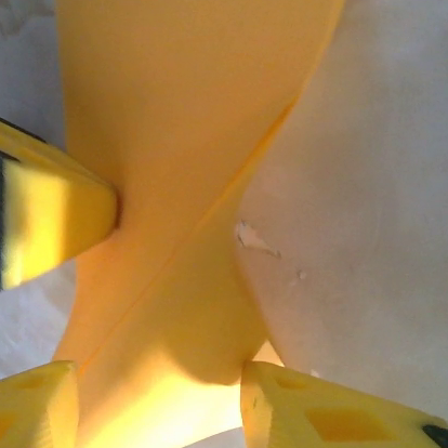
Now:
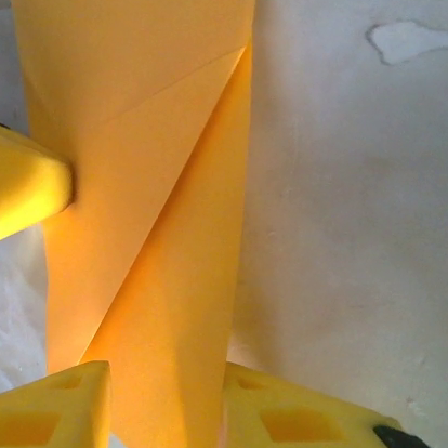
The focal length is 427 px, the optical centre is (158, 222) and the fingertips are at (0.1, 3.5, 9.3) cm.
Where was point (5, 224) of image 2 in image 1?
[55, 255]
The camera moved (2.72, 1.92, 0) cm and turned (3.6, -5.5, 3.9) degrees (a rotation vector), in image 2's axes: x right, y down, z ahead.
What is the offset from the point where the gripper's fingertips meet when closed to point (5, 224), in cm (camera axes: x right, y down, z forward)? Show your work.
In image 1: (55, 255)
Lens distortion: small
With the camera's turn undone = (55, 255) rotated by (-3.6, 5.5, -3.9) degrees = (100, 287)
Disparity in x = 100 - 5 = 95 px
Pixels from centre = 100 - 158 = -58 px
Depth = (focal length * move right - pixels from centre * move ahead) / disparity = (427 * 2.72 - (-58) * 0) / 95 = (1161.44 - 0) / 95 = 1161.44 / 95 = 12.2 cm
Right of the camera = (x - centre x) * depth / focal length = (5 - 158) * 12.2 / 427 = -4.4 cm
Down from the camera = (y - centre y) * depth / focal length = (224 - 222) * 12.2 / 427 = 0.1 cm
From the fingertips = (right, down, depth) - fingertips = (-4.4, 0.1, 12.2) - (0.1, 3.5, 9.3) = (-4.5, -3.4, 2.9) cm
Is that point where the fingertips would close? no
